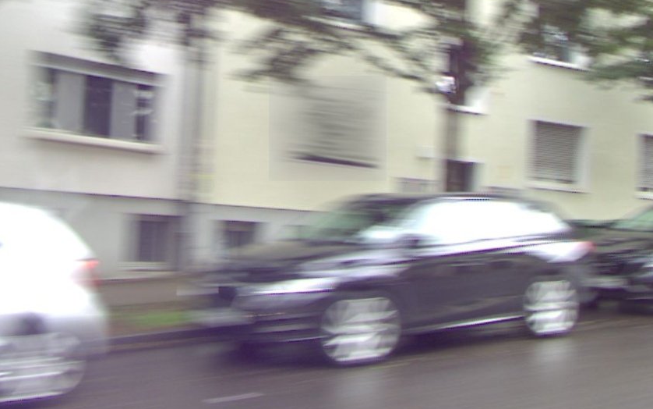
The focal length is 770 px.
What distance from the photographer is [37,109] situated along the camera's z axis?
40.7 feet

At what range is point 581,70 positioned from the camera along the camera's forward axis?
19985 mm

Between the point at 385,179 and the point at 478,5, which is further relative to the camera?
the point at 478,5

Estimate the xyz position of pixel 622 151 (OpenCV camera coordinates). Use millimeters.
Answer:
(7145, -1308, 20921)

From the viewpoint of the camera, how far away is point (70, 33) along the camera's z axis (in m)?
12.3

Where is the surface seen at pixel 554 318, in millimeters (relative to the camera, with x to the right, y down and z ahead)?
(2285, 1128, 8697)

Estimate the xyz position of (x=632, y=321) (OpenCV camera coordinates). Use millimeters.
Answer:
(3386, 1265, 9746)

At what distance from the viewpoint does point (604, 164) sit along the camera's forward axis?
67.3ft

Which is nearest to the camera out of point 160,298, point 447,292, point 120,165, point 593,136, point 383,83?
point 447,292

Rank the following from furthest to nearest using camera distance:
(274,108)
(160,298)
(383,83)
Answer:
(383,83)
(274,108)
(160,298)

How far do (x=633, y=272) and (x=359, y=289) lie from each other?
16.5 feet

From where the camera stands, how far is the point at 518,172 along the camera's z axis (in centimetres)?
1884

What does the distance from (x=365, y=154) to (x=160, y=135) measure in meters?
4.75

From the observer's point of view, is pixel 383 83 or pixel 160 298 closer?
pixel 160 298

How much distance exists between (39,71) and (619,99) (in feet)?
47.9

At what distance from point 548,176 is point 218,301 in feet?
47.3

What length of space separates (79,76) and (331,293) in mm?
7995

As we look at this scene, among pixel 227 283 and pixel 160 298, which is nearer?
pixel 227 283

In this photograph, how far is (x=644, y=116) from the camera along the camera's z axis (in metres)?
21.4

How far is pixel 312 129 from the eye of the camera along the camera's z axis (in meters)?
19.6

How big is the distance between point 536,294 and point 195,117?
7.47 meters

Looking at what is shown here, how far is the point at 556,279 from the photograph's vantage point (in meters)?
8.91

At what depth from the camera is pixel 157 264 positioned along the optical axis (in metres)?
13.7
